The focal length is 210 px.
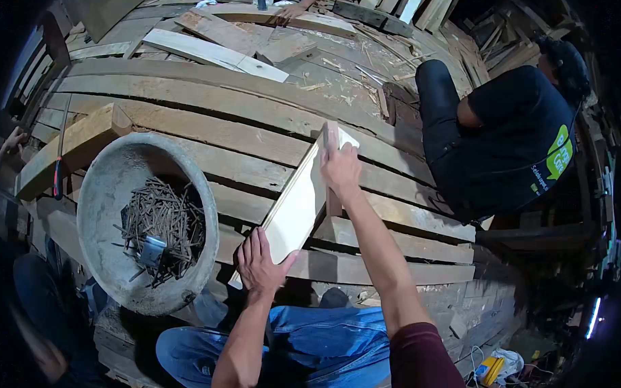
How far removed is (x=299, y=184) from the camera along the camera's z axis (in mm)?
484

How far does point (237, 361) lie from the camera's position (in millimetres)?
238

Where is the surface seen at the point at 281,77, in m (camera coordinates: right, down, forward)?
(-0.091, -0.365, 0.575)

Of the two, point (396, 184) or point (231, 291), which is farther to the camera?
point (396, 184)

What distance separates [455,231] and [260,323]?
745mm

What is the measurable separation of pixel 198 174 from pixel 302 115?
0.36 m

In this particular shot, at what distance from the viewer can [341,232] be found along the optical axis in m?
0.53

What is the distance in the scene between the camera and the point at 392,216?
1.944 feet

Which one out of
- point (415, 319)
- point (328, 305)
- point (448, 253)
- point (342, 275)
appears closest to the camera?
point (415, 319)

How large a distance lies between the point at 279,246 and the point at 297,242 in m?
0.05

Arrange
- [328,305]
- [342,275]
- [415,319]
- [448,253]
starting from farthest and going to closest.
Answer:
1. [448,253]
2. [342,275]
3. [328,305]
4. [415,319]

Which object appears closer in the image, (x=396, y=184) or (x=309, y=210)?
(x=309, y=210)

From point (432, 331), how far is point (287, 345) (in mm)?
319

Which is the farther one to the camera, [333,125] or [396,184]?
[396,184]

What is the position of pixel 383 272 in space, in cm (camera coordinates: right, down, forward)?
(12.2, 13.1, 31.8)

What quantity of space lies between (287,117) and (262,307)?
0.46 metres

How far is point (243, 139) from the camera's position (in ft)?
1.59

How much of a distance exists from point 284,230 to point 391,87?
2.627 ft

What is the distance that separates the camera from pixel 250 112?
0.50 metres

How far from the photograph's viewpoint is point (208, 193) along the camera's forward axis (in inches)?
10.45

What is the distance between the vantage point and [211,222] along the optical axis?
263 mm

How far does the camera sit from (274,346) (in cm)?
36.7

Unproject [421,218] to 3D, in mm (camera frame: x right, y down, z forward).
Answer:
(369, 81, 625)
